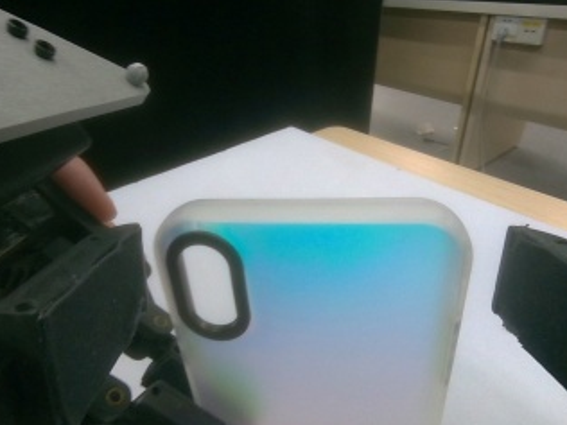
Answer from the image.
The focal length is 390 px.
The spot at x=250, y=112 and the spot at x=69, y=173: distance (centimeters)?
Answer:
It comes to 137.0 cm.
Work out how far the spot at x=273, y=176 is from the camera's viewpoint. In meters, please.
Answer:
That's 0.459 m.
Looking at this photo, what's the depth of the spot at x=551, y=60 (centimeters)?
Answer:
About 132.3 cm from the camera.
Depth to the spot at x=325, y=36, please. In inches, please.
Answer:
The depth is 55.2 in.
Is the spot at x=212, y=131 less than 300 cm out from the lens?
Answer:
yes
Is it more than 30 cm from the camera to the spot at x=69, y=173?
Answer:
no
